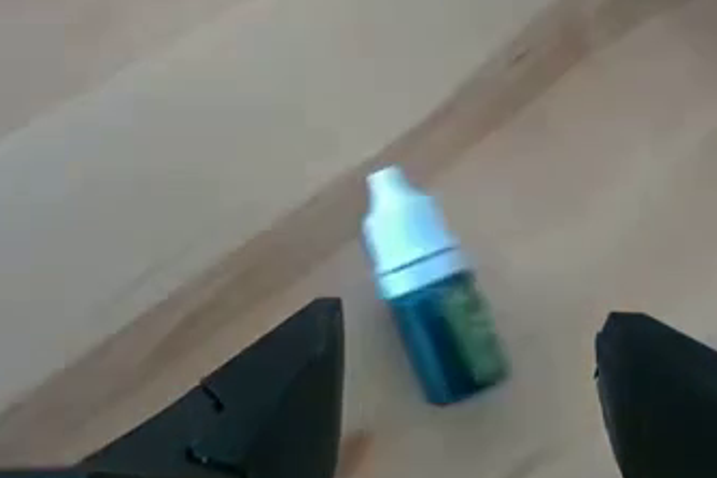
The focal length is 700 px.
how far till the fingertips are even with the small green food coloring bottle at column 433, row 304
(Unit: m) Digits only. 0.027
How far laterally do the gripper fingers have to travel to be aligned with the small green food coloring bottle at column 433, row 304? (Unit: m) left 0.007
